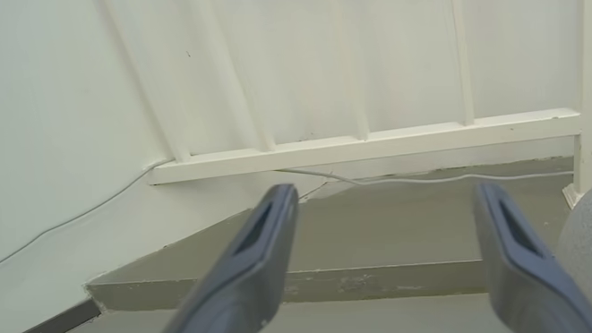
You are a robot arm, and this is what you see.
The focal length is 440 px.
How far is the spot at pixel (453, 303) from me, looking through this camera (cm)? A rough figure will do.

72 cm

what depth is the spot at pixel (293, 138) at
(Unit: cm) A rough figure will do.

112 cm

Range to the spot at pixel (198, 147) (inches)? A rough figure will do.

40 in

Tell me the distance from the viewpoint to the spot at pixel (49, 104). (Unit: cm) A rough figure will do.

87 cm

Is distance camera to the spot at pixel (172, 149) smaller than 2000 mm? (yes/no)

Yes

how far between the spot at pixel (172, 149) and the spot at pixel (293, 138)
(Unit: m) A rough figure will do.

0.30 m

